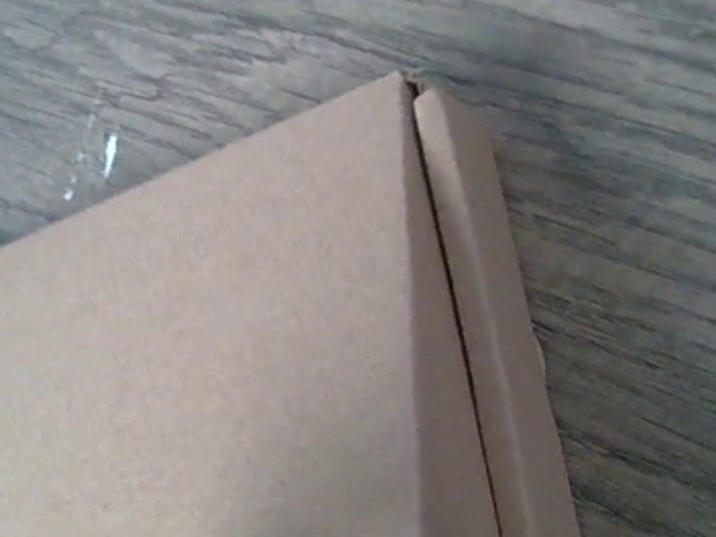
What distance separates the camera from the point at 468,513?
106mm

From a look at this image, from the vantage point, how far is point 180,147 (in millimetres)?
199

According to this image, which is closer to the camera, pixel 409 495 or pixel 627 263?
pixel 409 495

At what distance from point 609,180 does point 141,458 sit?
97mm

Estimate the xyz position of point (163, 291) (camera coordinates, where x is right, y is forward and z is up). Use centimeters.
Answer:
(-3.5, 14.0, -0.4)

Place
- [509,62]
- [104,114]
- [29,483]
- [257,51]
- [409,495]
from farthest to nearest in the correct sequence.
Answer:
[104,114] → [257,51] → [509,62] → [29,483] → [409,495]

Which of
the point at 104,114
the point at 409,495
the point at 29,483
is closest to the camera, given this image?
the point at 409,495

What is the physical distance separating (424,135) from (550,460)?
58 millimetres

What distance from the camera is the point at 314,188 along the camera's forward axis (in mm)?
132

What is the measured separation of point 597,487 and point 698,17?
0.085 m

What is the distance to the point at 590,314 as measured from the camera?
14.9 cm

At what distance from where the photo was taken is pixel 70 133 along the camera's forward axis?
0.217 metres

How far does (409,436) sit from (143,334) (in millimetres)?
58

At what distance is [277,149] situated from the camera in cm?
14.1

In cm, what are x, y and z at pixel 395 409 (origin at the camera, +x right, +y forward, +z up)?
(0.5, 10.7, -1.9)

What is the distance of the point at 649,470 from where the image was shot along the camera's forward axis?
0.461 feet

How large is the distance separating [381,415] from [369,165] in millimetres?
42

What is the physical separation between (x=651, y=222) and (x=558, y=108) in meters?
0.028

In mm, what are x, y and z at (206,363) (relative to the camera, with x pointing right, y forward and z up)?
(-25, 127, -15)

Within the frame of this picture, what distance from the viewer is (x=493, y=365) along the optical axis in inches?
4.66

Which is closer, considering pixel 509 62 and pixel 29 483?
pixel 29 483

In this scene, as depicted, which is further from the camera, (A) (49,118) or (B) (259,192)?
(A) (49,118)

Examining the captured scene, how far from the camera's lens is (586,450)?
0.478ft
